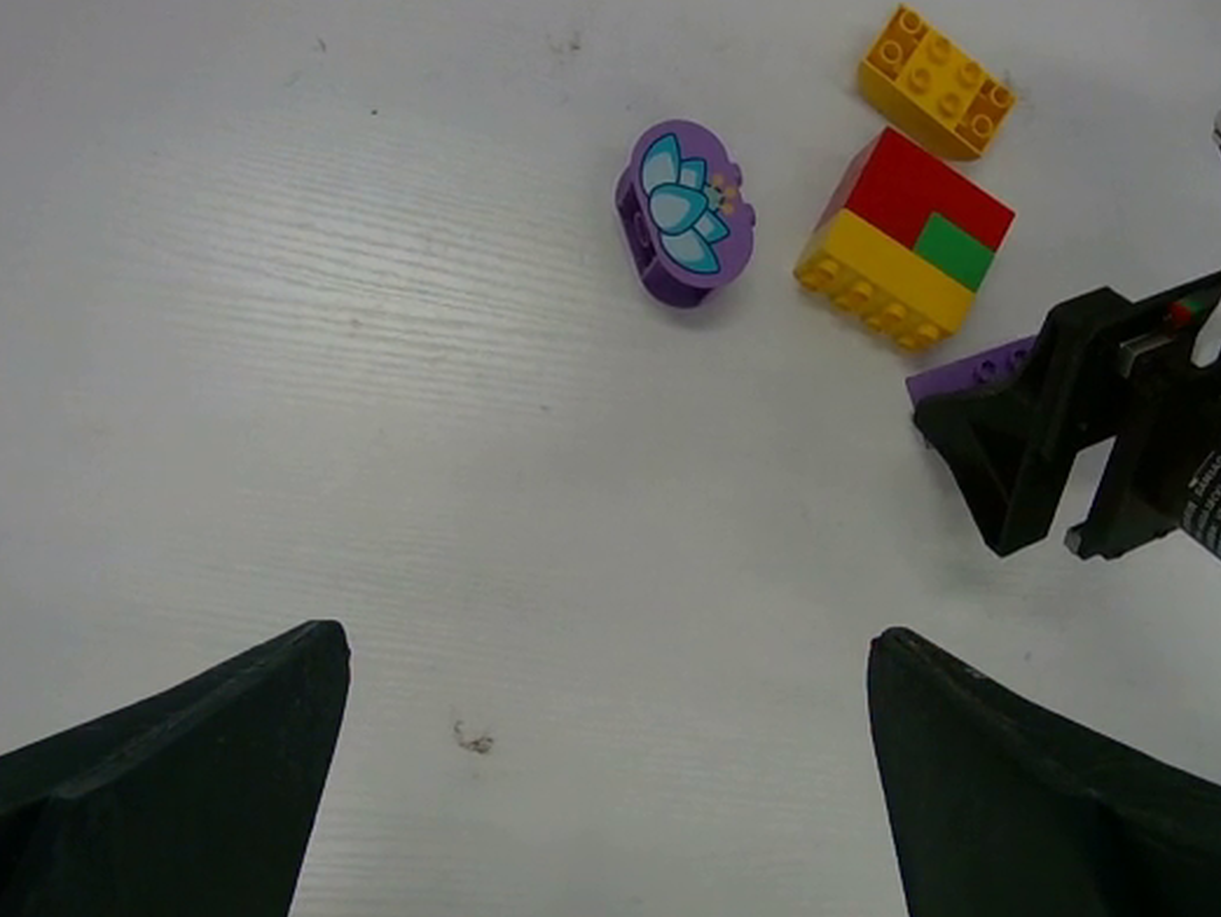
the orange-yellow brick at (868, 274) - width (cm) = 3.1
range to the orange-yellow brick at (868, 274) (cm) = 34.6
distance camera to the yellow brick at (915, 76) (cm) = 36.1
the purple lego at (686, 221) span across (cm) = 4.5
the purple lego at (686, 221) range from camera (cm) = 32.9
